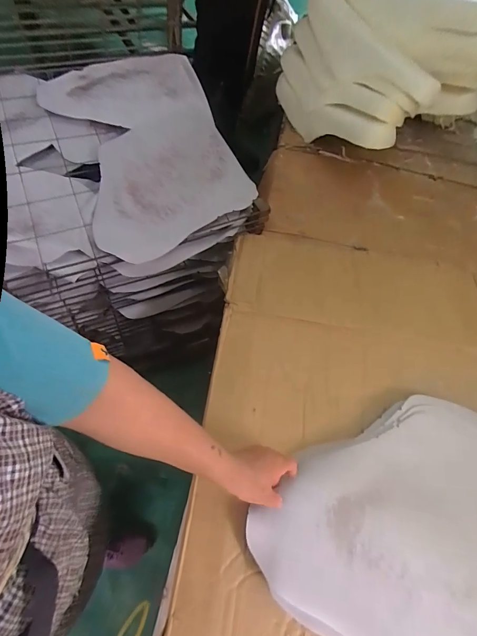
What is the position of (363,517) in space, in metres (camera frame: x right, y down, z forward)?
(0.182, 0.291, 0.528)

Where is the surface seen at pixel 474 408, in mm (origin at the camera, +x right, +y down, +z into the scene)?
(446, 171, 683)

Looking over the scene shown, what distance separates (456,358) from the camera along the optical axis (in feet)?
2.320

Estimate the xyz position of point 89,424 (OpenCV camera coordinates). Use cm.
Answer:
(-15.7, 11.3, 38.2)

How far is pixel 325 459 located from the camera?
57.0 centimetres

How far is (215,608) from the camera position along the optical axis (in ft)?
1.614

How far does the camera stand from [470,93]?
3.382 ft

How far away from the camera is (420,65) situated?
98.2cm

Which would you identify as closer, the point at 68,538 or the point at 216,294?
the point at 68,538

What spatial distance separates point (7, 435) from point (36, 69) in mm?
1135

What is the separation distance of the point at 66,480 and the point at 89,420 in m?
0.139

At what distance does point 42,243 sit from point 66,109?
19.00 inches

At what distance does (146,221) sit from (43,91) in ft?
1.786

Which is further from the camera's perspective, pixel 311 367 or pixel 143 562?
pixel 143 562

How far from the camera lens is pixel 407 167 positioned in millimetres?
1111

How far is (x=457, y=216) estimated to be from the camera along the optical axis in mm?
1006

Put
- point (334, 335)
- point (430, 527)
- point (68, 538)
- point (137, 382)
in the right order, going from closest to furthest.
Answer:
point (137, 382) → point (68, 538) → point (430, 527) → point (334, 335)

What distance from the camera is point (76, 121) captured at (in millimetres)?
951

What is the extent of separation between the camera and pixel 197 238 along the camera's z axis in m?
0.829

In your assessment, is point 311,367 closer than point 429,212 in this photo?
Yes

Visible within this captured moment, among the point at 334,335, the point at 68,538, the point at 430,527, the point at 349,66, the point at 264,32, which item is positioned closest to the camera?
the point at 68,538

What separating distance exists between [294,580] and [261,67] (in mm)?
2455

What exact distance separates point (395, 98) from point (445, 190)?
322 millimetres
